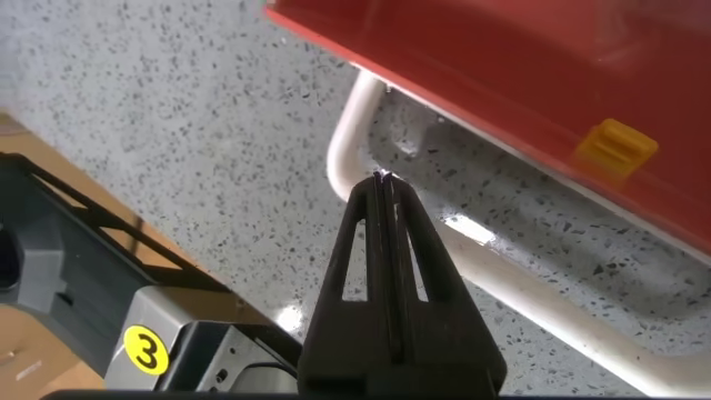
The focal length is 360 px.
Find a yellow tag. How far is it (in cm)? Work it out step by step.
Location: (147, 351)
Endpoints: (126, 330), (165, 369)
Apparent span = √((165 − 126)² + (369 − 330)²) = 55 px
Real span ≈ 4.9 cm
Distance = focal length × real span / apparent span = 360 × 4.9 / 55 = 32.1 cm
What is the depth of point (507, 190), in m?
0.145
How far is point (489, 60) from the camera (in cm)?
12.8
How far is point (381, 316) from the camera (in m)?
0.075
